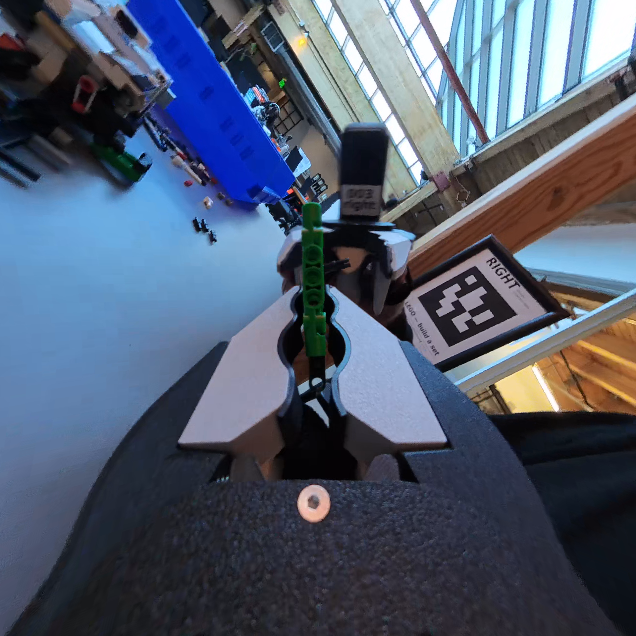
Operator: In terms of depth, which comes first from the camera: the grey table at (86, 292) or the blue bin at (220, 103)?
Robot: the grey table
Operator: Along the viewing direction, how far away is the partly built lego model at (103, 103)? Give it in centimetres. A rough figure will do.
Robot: about 17 centimetres
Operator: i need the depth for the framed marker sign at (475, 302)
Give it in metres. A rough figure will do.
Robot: about 0.62 metres
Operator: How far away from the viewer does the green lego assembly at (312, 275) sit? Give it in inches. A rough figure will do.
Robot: about 4 inches
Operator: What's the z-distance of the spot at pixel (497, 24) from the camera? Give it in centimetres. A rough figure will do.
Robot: about 433 centimetres
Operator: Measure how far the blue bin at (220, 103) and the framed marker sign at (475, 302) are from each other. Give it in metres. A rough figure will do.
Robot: about 0.62 metres
